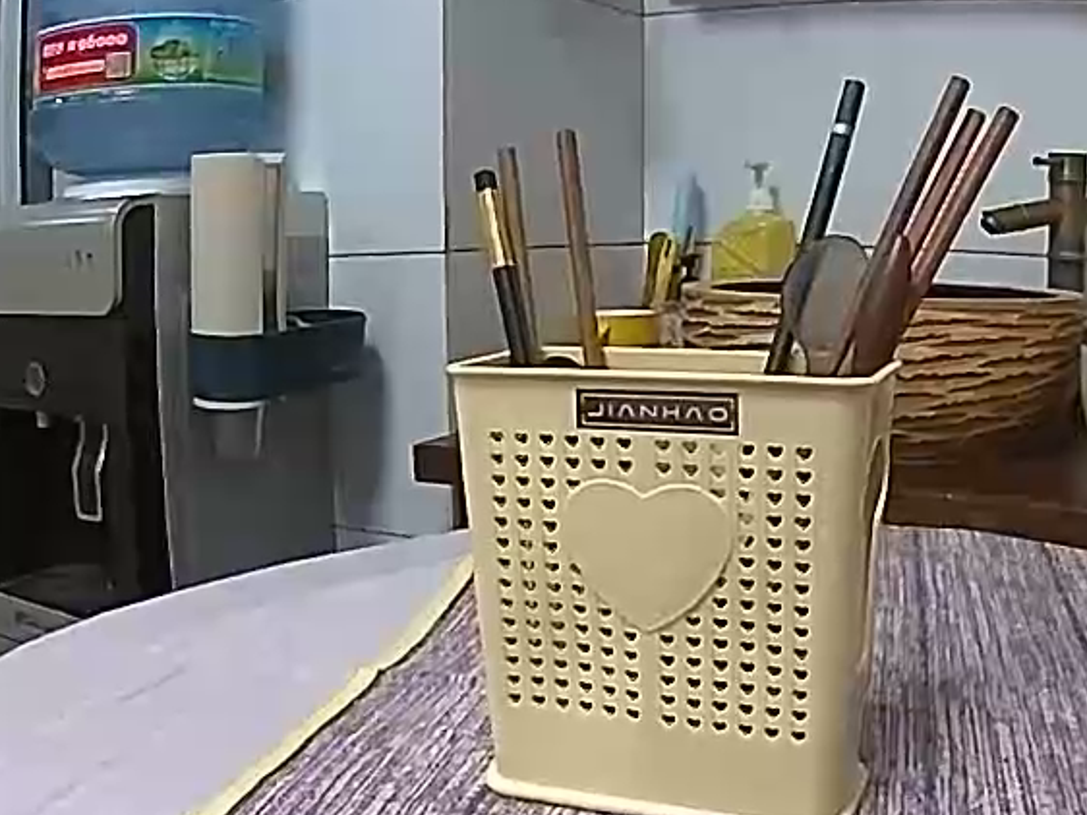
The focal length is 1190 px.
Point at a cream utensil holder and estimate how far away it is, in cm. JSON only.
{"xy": [674, 517], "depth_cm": 37.5}
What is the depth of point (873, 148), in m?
1.32
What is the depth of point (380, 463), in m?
1.24
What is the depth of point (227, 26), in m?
1.05
